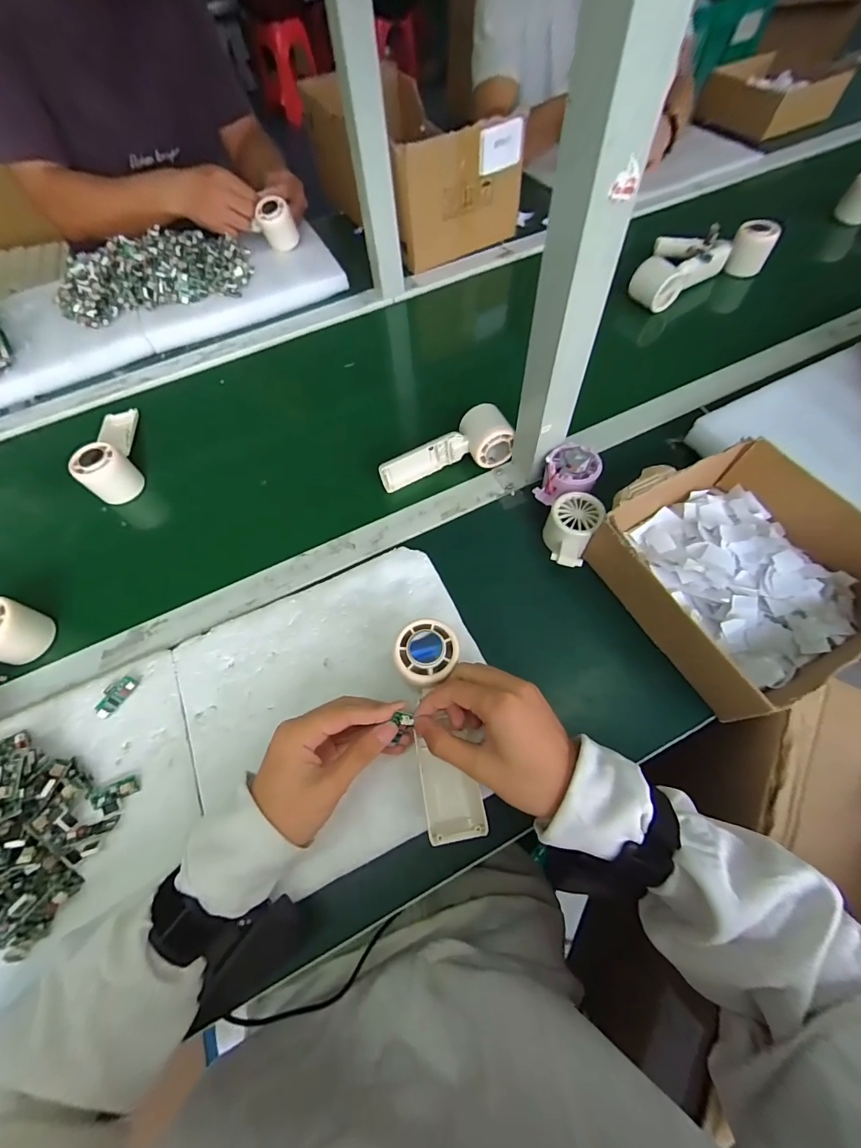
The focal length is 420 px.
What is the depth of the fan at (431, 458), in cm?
50.2
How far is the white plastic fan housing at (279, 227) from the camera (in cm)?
71.5
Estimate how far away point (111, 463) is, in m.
0.517
